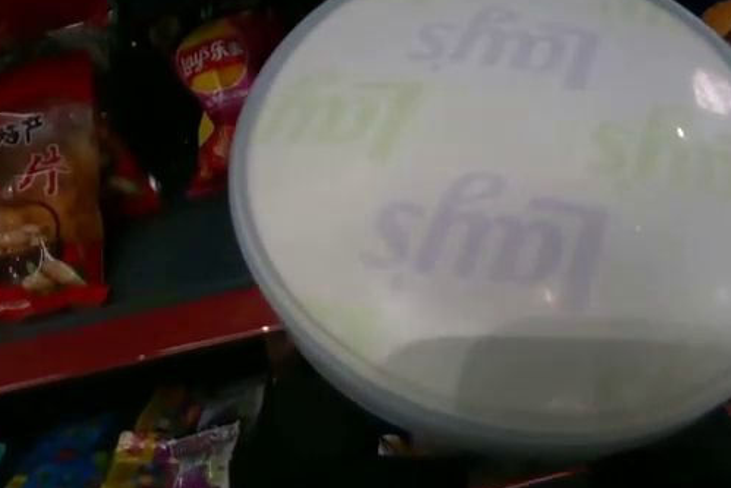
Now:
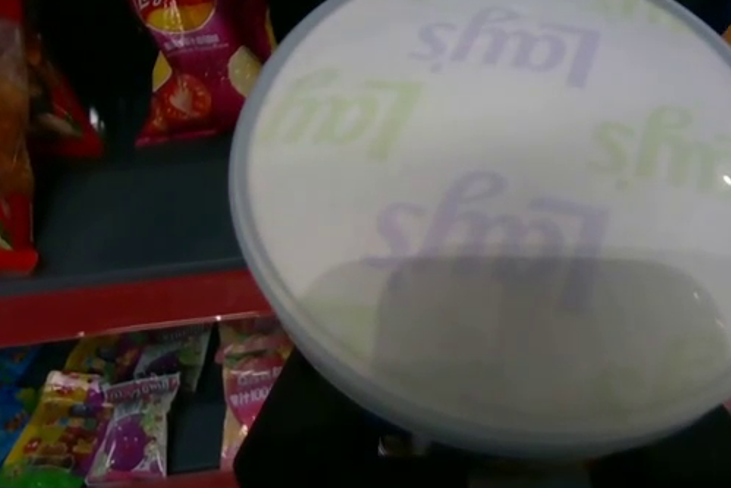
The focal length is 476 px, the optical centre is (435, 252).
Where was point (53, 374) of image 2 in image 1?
[124, 435]
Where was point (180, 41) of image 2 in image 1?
[219, 97]
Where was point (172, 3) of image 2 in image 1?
[211, 68]
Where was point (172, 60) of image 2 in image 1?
[214, 116]
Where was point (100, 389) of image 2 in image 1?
[166, 445]
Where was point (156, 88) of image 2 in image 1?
[201, 143]
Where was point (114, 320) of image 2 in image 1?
[173, 338]
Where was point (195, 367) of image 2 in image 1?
[252, 416]
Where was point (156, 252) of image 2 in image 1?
[206, 274]
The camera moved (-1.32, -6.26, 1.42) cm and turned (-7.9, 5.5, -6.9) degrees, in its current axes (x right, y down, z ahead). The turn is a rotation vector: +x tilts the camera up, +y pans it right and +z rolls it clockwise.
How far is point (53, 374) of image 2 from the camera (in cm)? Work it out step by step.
Same point in image 1: (124, 435)
Lens distortion: small
Without the rotation = (124, 435) rotated by (7.9, -5.5, 6.9) degrees = (51, 331)
Disparity in y = 331 - 374 = -43 px
Pixels from centre = 331 - 252 = 79 px
Depth = (focal length · move down - pixels from centre · move ahead) / disparity = (476 · (-6.26) - 79 · 1.42) / (-43) = (-2979.76 - 112.18) / (-43) = -3091.94 / (-43) = 71.9 cm
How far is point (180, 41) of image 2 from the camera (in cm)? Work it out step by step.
Same point in image 1: (219, 97)
Lens distortion: small
Without the rotation = (219, 97) rotated by (7.9, -5.5, 6.9) degrees = (172, -21)
Disparity in y = -21 - 41 = -62 px
Pixels from centre = -21 - 252 = -273 px
Depth = (focal length · move down - pixels from centre · move ahead) / disparity = (476 · (-6.26) - (-273) · 1.42) / (-62) = (-2979.76 - (-387.66)) / (-62) = -2592.1 / (-62) = 41.8 cm
